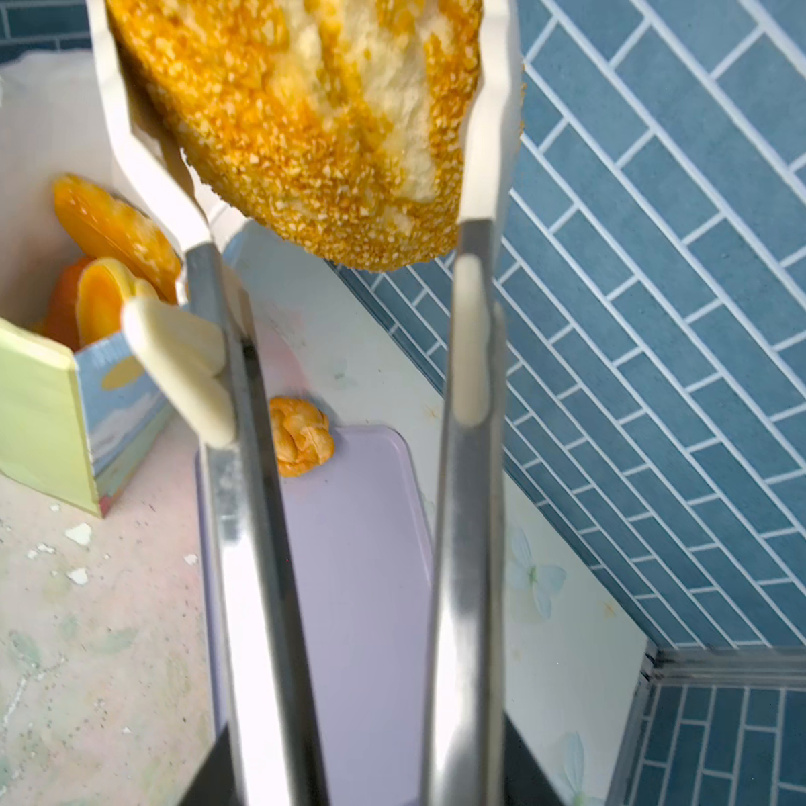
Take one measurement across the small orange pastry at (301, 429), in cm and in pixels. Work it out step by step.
Actual size ~ 7.5 cm
Opposite edges: (296, 399), (308, 470)
Size in the image = sqrt((308 - 296)**2 + (470 - 399)**2) = 72 px
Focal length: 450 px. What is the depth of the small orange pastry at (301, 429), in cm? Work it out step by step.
Distance = focal length * actual size / size in the image = 450 * 7.5 / 72 = 46.9 cm
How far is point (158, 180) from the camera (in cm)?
8.6
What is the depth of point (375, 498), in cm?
57.0
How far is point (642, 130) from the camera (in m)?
0.41
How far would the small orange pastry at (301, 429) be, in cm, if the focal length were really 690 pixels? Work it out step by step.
Distance = focal length * actual size / size in the image = 690 * 7.5 / 72 = 71.9 cm
